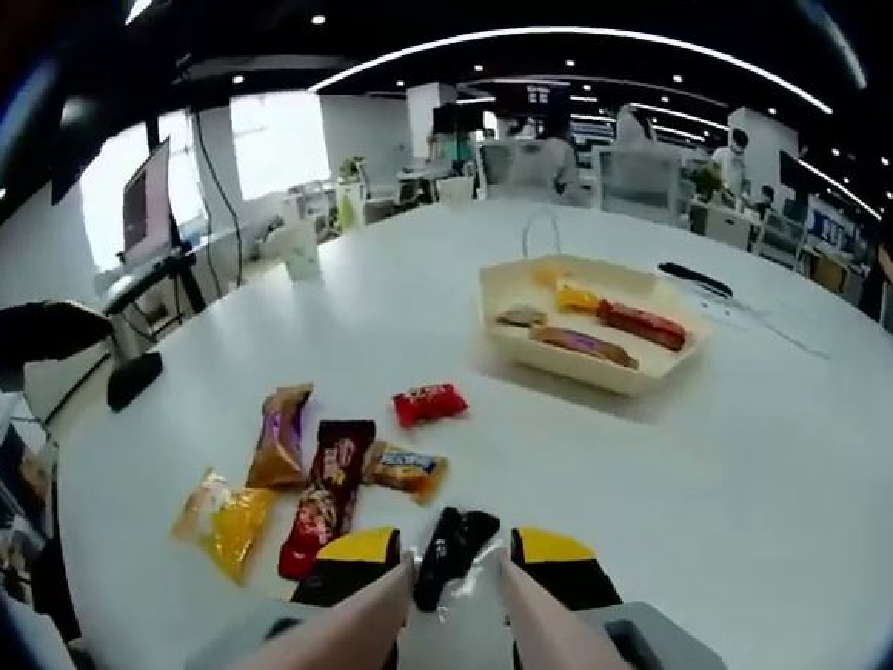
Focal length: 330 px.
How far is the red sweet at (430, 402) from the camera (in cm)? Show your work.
Real size ≈ 4.0 cm
Edge pixels: (395, 412), (459, 395)
Apparent size = sqrt((459 - 395)^2 + (412 - 395)^2) = 66 px
Depth = focal length * real size / apparent size = 330 * 4.0 / 66 = 20.0 cm
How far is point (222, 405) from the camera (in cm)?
22.1
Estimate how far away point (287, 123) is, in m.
3.23
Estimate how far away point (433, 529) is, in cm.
14.1
